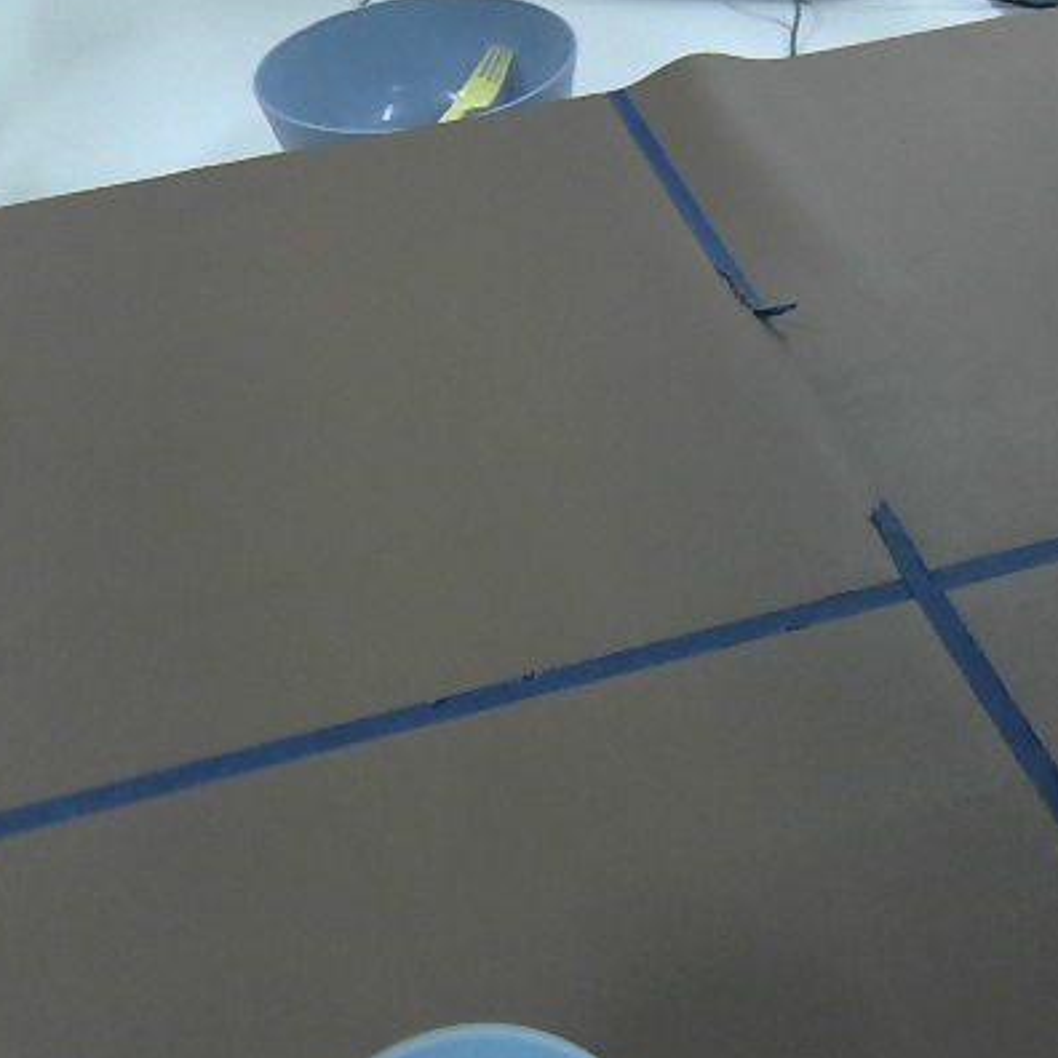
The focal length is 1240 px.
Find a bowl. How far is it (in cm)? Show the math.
Position in the image: (378, 70)
Endpoints: (258, 92), (573, 32)
Size in pixels = √((573 − 258)² + (92 − 32)²) = 321 px
Physical size ≈ 19.5 cm
Depth = focal length × physical size / size in pixels = 1240 × 19.5 / 321 = 75.3 cm
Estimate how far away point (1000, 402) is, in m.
0.478
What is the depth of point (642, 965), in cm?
33.0
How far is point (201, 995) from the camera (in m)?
0.334
